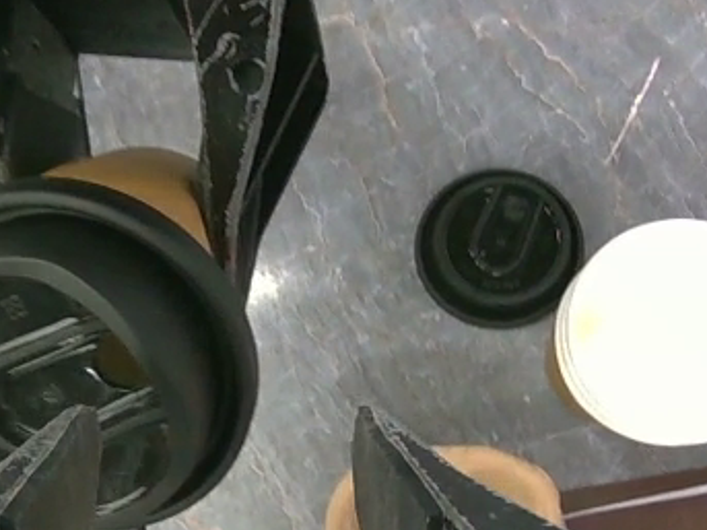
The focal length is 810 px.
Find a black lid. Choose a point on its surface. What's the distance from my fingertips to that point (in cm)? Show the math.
Where the fingertips would meet: pixel (224, 431), depth ≈ 14.9 cm
Black lid: pixel (497, 250), depth ≈ 43.0 cm
Ahead = object depth - fingertip depth = 43.0 - 14.9 = 28.1 cm
Right of the fingertips ≈ 14.2 cm
Down from the fingertips ≈ -5.7 cm
Distance = sqrt(ahead^2 + right^2 + down^2) = sqrt(28.1^2 + 14.2^2 + (-5.7)^2) = 32.0 cm
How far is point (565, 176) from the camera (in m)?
0.448
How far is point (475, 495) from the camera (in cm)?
10.1
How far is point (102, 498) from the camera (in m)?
0.189
